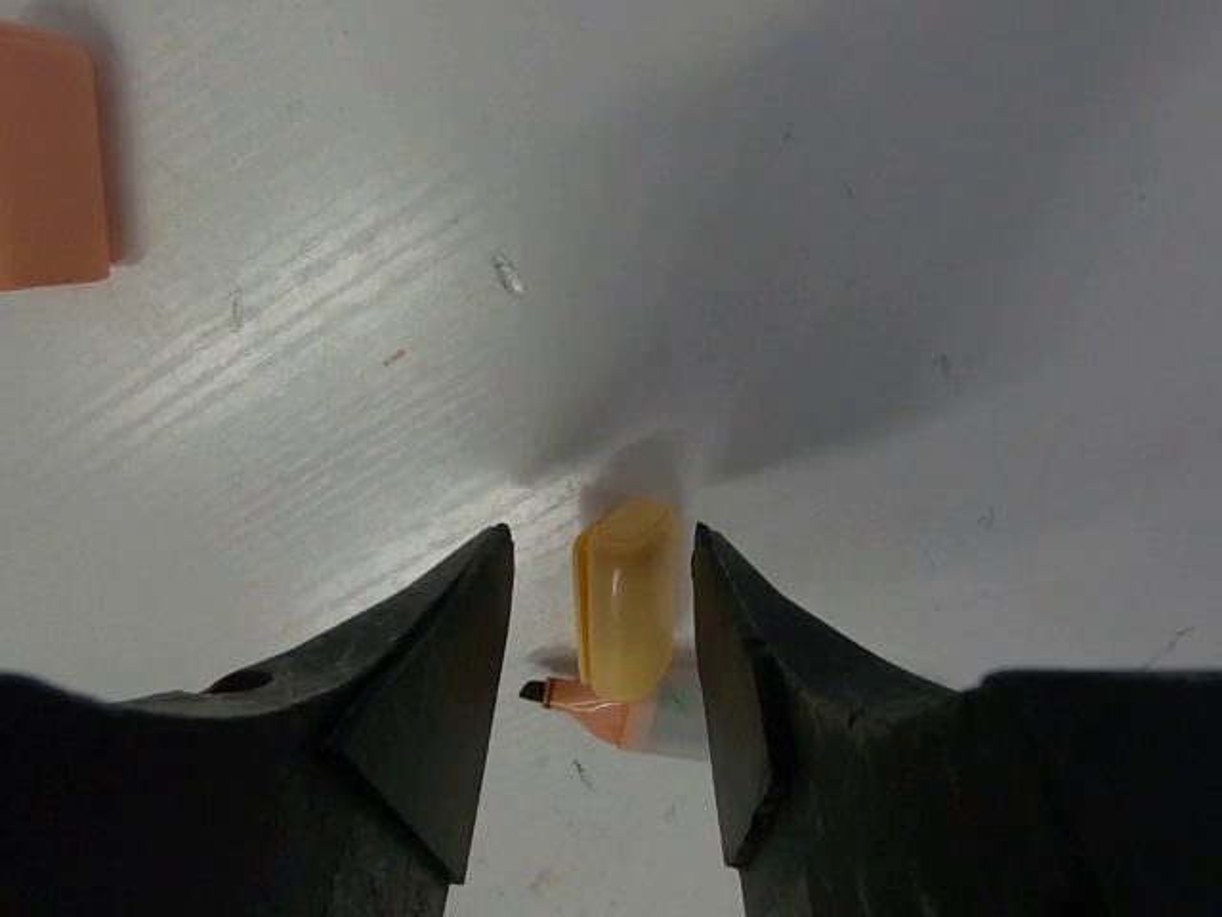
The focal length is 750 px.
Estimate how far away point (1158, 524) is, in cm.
16.9
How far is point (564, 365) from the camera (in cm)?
15.2
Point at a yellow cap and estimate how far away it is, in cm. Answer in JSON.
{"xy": [625, 554], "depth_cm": 15.0}
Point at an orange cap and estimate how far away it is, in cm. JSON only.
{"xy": [52, 186], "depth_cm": 12.6}
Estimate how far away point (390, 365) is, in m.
0.152
